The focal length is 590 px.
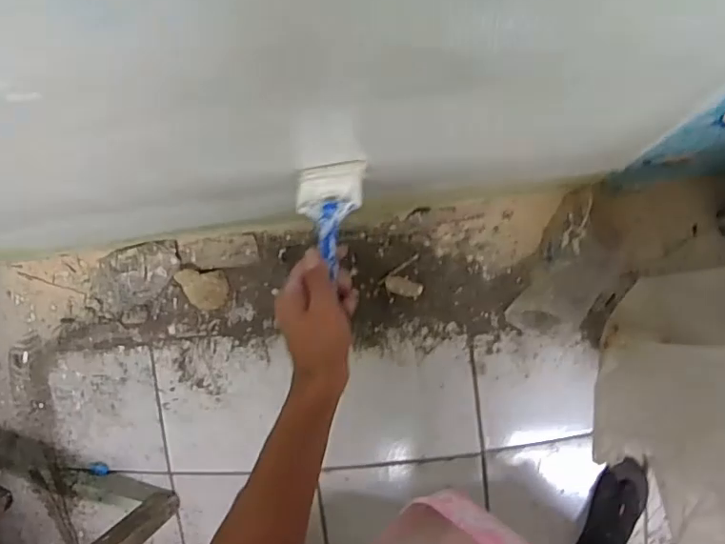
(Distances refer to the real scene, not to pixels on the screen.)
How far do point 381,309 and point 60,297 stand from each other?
0.688 m

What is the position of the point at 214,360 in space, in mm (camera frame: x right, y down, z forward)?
(-280, 172, 1093)

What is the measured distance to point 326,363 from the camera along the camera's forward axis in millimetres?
491

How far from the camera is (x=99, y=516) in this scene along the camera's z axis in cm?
113.6

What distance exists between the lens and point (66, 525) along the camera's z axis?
114.7 cm

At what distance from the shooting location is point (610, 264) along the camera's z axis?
98.5 centimetres

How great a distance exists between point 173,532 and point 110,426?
0.858 feet

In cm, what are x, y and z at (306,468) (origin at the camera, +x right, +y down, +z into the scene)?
(-4.7, 17.1, 48.9)

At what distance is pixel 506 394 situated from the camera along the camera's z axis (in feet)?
3.287

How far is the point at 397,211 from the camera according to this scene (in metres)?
1.033

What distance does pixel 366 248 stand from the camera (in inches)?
41.05

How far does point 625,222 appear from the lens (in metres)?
0.958

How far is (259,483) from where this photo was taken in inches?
18.64

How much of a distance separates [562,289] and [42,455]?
115.8 centimetres

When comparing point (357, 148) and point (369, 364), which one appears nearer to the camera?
point (357, 148)

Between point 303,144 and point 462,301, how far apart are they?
1.797ft

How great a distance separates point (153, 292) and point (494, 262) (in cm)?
64.6

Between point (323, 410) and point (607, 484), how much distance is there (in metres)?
0.700

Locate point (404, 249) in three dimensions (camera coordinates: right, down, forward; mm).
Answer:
(74, -40, 1038)
